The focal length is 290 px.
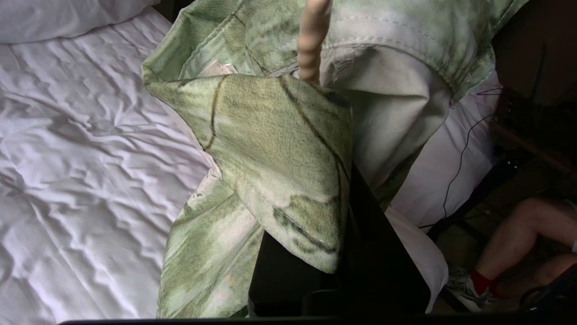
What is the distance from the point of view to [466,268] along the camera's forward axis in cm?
139.8

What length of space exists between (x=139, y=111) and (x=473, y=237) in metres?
1.739

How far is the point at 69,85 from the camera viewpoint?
2.049ft

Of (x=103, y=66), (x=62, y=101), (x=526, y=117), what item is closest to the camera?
(x=62, y=101)

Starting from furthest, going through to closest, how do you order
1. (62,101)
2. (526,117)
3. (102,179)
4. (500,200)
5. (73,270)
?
(500,200), (526,117), (62,101), (102,179), (73,270)

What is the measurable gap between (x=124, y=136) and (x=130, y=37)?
16.28 inches

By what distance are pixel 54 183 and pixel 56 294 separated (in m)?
0.186

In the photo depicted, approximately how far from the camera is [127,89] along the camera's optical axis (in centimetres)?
66.8

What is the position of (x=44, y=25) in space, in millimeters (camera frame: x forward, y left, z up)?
(681, 573, 333)

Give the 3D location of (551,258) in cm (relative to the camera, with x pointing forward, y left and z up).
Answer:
(109.5, -98.7, -34.0)

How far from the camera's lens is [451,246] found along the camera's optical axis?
1530mm

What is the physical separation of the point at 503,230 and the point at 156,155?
1.322 metres

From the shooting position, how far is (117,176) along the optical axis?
0.507 m

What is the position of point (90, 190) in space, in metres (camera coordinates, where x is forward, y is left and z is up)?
(0.475, 0.324, -0.037)

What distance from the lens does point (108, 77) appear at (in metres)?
0.676

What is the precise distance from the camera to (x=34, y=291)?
36.0 cm

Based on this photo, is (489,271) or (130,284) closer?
(130,284)

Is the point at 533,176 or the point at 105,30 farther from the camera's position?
the point at 533,176

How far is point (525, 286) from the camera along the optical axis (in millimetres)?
1119

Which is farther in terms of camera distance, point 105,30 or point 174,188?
point 105,30

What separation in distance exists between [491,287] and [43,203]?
5.122 ft

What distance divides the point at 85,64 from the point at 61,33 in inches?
4.72

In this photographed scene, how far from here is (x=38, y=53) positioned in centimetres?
66.6
